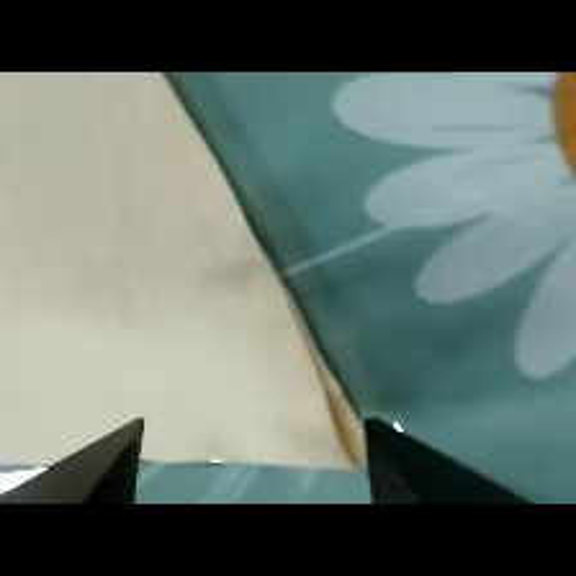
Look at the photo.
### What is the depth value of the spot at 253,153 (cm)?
15.2 cm

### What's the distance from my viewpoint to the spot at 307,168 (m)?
0.148 m

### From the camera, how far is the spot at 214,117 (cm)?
15.2 cm

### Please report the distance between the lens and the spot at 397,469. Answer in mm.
164 mm

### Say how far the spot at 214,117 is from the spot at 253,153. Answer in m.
0.013 m

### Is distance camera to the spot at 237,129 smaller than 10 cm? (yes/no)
no

